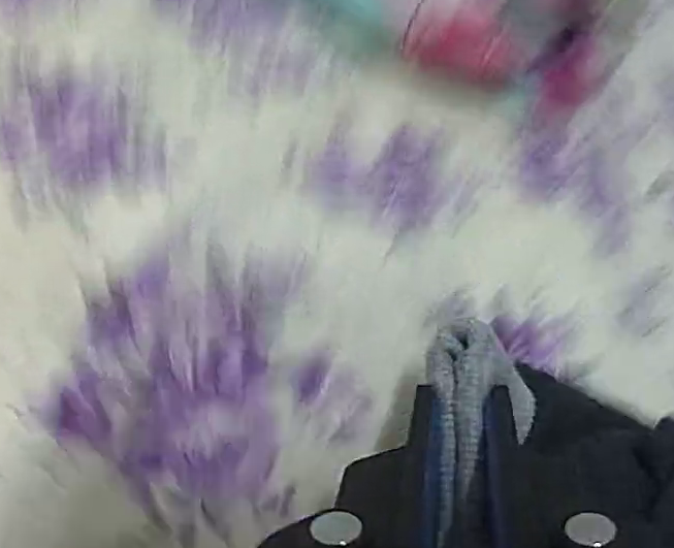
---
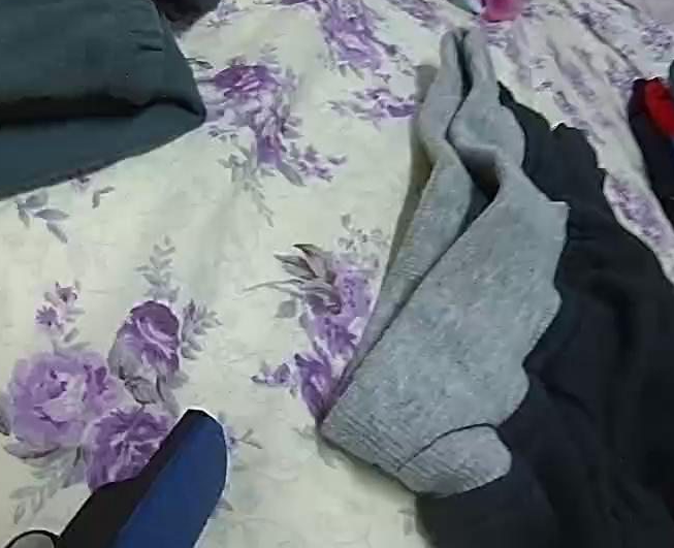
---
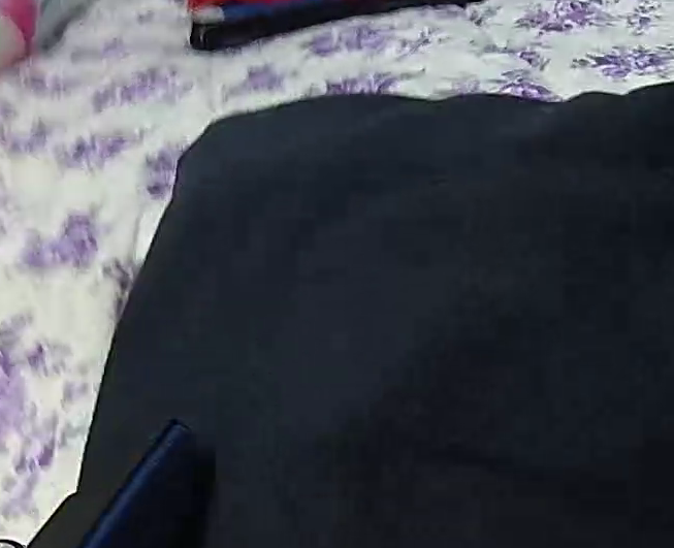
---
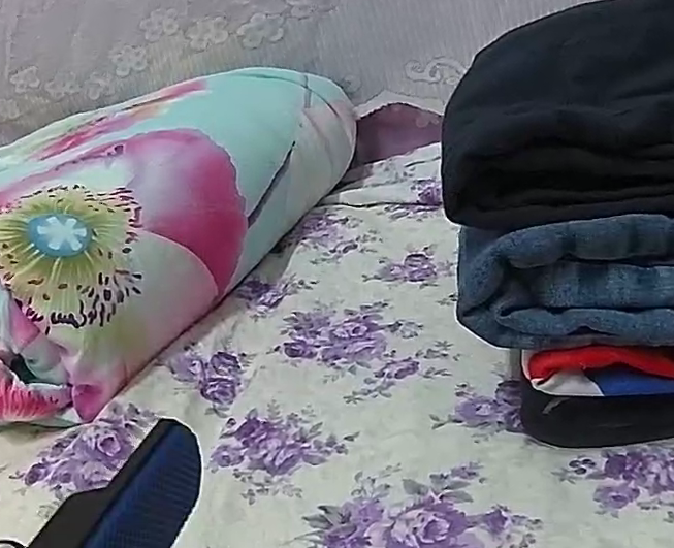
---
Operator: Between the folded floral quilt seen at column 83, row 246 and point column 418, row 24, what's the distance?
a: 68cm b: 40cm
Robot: b
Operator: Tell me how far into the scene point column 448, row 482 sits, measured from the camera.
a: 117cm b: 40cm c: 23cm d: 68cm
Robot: c
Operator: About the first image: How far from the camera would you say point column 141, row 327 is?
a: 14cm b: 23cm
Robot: a
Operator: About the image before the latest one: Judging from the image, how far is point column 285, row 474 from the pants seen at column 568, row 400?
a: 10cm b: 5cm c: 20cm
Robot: b
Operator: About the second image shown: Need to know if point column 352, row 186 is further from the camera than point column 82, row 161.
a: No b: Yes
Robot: b
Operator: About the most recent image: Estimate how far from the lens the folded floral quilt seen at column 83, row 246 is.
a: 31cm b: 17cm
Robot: a
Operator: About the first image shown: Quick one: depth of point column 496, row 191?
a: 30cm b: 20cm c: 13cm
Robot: b
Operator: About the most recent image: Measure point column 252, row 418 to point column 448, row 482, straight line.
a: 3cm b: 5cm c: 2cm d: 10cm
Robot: d
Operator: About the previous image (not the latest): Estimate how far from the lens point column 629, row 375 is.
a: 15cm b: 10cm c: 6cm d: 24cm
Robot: b
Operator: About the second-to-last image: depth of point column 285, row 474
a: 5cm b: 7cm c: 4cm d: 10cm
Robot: d
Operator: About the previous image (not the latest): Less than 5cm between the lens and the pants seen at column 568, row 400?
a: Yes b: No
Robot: b
